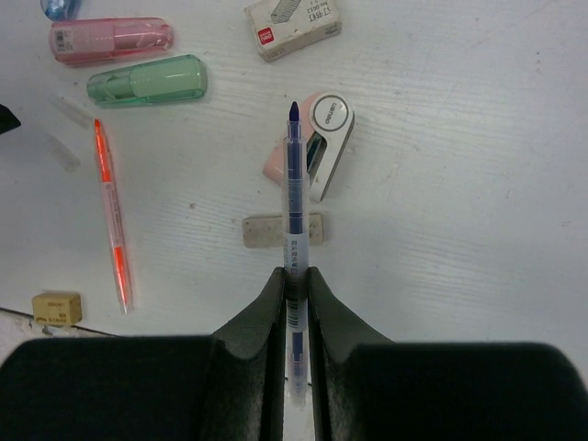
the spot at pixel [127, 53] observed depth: 243 mm
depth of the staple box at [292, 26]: 217 mm
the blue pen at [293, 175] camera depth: 120 mm
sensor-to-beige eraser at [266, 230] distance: 244 mm
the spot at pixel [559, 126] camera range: 218 mm
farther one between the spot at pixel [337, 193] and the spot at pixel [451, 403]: the spot at pixel [337, 193]
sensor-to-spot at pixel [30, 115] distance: 268 mm
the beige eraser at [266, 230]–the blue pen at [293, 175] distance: 127 mm
